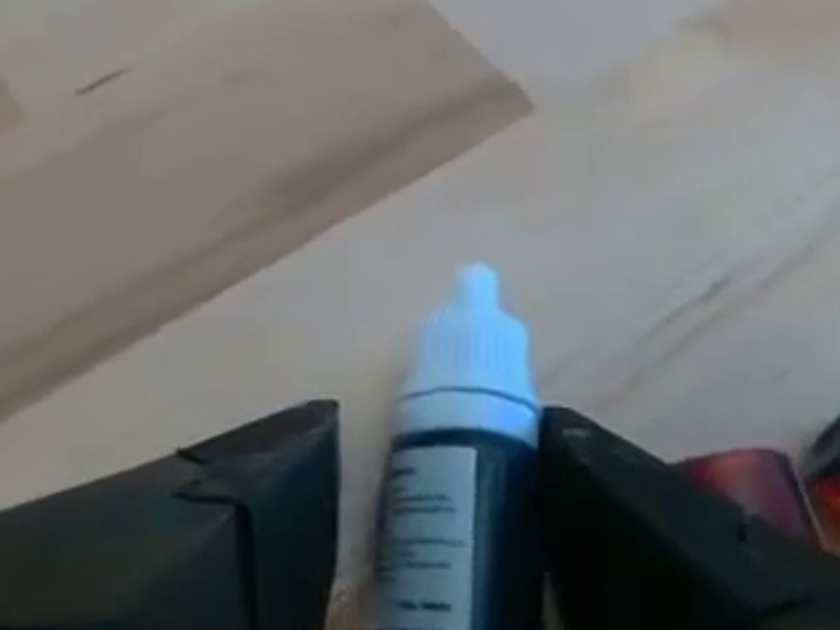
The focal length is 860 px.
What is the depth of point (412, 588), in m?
0.094
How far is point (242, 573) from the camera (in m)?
0.064
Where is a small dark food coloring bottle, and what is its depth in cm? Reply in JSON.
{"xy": [459, 581], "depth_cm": 9.3}
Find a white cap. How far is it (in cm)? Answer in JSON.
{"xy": [470, 393], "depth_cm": 10.4}
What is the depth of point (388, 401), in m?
0.115
